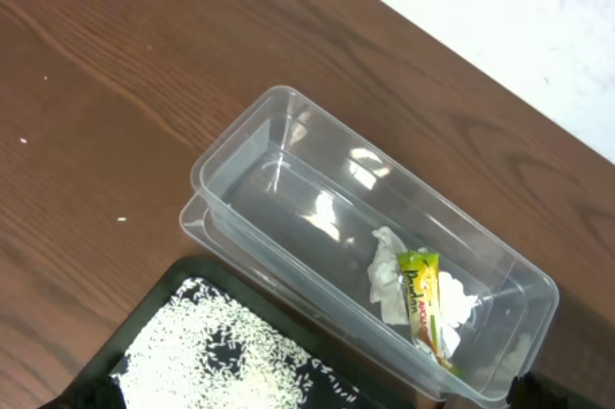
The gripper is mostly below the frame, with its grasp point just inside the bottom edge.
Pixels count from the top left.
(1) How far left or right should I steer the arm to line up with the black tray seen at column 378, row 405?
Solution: Right 6.3 centimetres
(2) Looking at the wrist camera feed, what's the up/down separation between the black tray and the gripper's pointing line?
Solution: Down 25.3 centimetres
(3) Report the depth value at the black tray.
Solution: 42.0 centimetres
